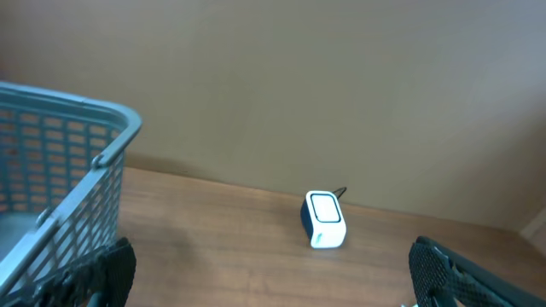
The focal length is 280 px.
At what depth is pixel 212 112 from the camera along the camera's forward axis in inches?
27.05

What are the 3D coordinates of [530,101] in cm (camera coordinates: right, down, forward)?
(66.9, -13.7, 71.5)

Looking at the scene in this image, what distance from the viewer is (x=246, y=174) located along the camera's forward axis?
0.790 meters

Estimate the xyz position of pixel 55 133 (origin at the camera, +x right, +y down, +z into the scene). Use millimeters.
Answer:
(-359, -34, 450)

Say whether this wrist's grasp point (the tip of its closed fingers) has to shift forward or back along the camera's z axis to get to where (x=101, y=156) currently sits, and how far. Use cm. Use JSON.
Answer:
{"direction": "forward", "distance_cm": 23.6}

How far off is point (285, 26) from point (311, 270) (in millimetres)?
534

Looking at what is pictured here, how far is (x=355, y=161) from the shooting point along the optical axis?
2.578ft

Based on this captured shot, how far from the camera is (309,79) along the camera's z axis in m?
0.654

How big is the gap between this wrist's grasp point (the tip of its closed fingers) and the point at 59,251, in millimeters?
285

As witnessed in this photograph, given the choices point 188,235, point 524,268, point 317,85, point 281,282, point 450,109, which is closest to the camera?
point 281,282

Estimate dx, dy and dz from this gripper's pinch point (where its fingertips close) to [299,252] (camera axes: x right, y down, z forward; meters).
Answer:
(0.062, 0.196, 0.550)

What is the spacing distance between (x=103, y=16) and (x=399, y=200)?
3.010ft

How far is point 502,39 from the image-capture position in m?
0.627

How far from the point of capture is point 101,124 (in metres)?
0.440

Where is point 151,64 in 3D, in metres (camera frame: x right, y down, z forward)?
(-0.274, -0.202, 0.618)

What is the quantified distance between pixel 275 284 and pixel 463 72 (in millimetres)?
656

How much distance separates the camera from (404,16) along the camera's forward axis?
1.941 ft

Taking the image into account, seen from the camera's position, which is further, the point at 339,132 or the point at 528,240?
the point at 528,240

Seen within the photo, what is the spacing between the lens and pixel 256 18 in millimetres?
579

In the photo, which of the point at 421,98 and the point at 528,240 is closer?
the point at 421,98

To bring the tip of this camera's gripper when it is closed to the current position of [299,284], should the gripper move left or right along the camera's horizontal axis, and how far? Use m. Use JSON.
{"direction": "right", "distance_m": 0.053}

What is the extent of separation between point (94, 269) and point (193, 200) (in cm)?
65.5

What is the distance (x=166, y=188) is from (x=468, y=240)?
916mm

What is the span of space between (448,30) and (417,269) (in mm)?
698

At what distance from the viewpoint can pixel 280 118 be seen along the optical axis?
703mm

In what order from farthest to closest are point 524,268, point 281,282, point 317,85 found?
point 524,268 > point 317,85 > point 281,282

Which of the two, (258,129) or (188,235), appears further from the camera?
(258,129)
